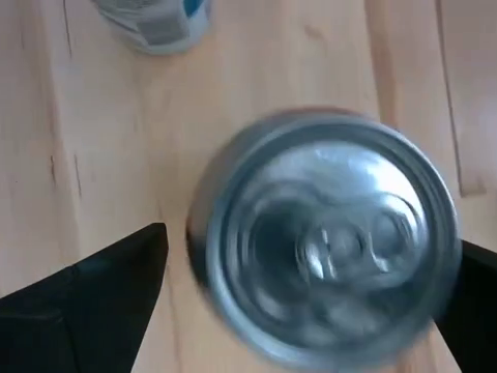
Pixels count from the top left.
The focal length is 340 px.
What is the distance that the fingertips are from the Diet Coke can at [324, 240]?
~1.6 inches
